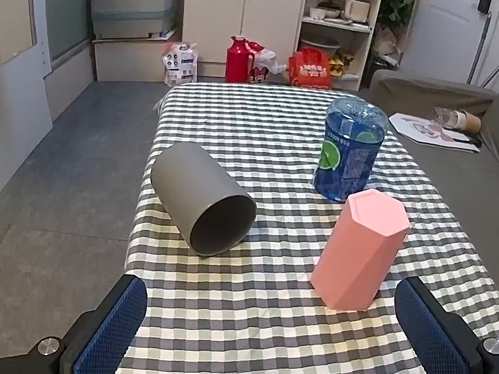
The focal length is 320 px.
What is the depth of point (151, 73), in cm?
181.8
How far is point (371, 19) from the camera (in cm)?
187.1
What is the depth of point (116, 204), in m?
1.02
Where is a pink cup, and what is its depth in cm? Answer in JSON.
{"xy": [358, 252], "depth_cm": 23.4}
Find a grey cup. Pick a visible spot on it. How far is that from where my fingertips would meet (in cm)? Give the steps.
Where the fingertips would meet: at (269, 273), depth ≈ 13.1 cm
Grey cup: at (202, 198), depth ≈ 26.6 cm
Forward = object depth - fingertip depth = 26.6 - 13.1 = 13.5 cm
Right of the fingertips ≈ -5.6 cm
Down from the fingertips ≈ -2.7 cm
Total distance = √(forward² + right² + down²) = √(13.5² + (-5.6)² + (-2.7)²) = 14.9 cm
